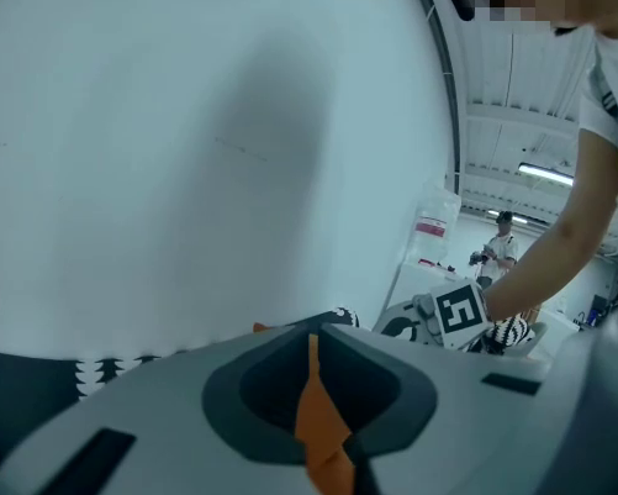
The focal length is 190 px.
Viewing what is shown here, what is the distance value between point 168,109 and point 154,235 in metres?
0.175

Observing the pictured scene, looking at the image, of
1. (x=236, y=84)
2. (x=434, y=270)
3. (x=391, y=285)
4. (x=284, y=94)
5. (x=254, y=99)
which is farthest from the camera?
(x=391, y=285)

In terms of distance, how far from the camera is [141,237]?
0.205 metres

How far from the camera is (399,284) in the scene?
117.1cm

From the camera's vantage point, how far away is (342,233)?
0.552 meters

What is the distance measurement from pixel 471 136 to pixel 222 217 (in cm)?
365.8

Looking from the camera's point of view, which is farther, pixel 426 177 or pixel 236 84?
pixel 426 177

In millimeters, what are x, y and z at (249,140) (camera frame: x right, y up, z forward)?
(-100, 178, 272)

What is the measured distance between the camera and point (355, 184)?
0.529 meters

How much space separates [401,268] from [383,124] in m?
0.909

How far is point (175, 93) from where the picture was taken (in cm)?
17.0

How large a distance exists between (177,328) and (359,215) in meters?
0.571

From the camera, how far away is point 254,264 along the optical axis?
361 mm

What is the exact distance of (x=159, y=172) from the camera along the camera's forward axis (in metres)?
0.198

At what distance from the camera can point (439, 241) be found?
1043mm

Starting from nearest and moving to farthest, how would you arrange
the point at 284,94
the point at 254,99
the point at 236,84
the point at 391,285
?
the point at 236,84
the point at 254,99
the point at 284,94
the point at 391,285

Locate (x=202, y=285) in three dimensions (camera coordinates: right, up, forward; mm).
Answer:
(-182, -68, 294)

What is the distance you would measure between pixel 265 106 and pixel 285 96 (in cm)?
5.2

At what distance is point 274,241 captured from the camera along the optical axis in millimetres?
378

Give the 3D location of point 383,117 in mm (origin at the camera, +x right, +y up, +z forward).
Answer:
(262, 454, 539)

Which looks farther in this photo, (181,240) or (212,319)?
(212,319)

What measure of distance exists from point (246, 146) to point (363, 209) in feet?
1.446

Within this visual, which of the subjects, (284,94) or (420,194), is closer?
(284,94)
